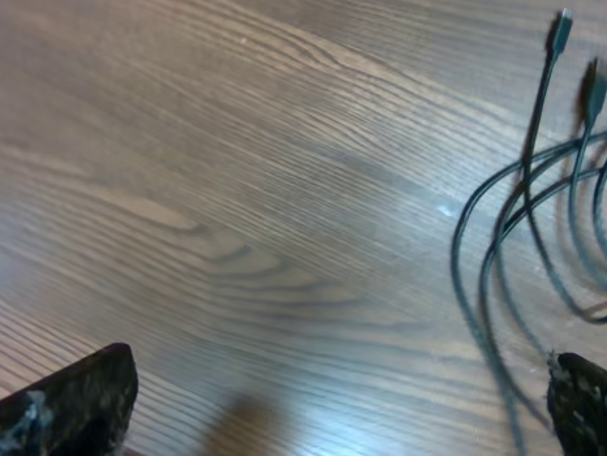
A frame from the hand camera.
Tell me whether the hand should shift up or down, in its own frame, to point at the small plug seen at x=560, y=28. Up.
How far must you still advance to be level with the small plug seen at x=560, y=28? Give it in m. 0.26 m.
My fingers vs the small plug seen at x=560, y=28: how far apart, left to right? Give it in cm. Right by 15 cm.
